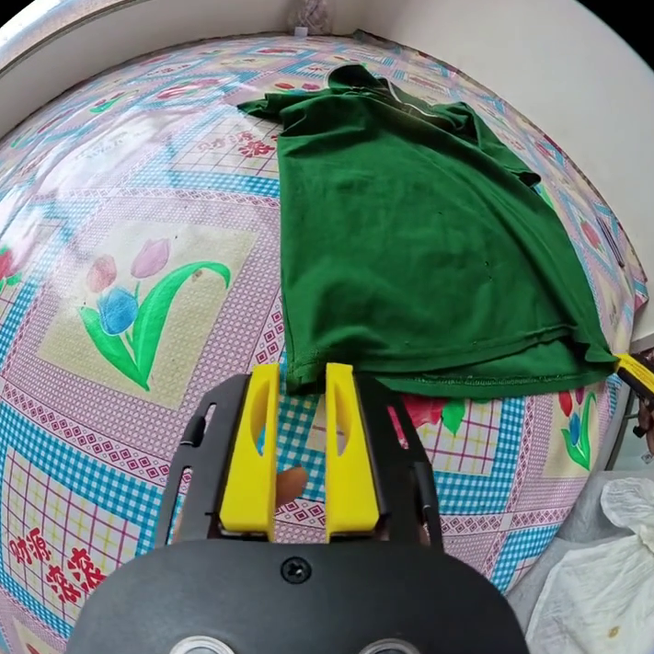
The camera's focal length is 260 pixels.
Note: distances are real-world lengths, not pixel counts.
From the spot at column 132, row 488 to the spot at column 327, row 247 it is 24.7cm.
Along the camera's viewing axis, the spot at column 394, row 304 is 20.5cm out.
In camera coordinates, the spot at column 177, row 247 has a depth of 21.1cm.
